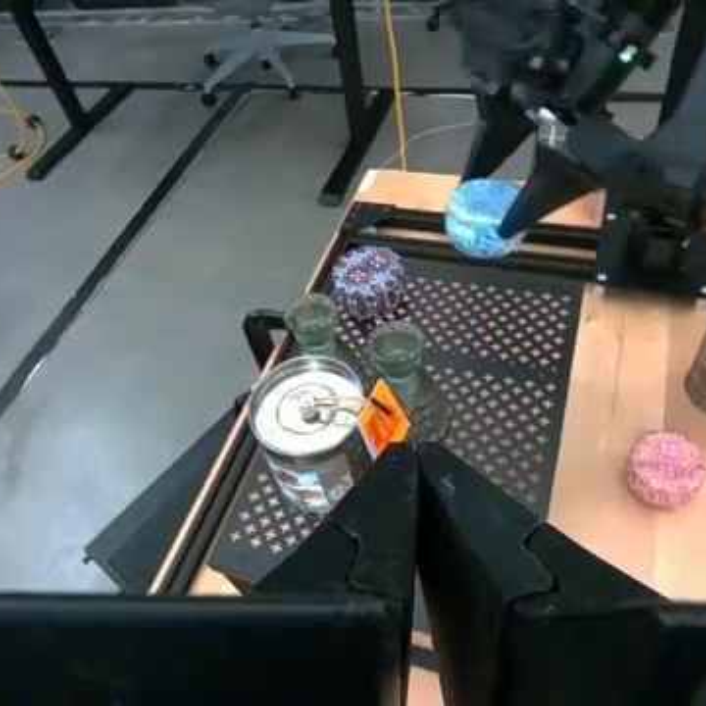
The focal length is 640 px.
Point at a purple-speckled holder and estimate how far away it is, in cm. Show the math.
Position in the image: (369, 271)
Edge pixels: (334, 282), (404, 282)
Apparent size = 404 - 334 = 70 px
Real size ~ 6.0 cm
Depth = focal length * real size / apparent size = 640 * 6.0 / 70 = 54.9 cm
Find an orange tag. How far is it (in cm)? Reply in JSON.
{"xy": [381, 420], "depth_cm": 40.9}
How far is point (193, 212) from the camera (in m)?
2.37
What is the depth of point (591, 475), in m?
0.59
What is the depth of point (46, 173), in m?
2.70
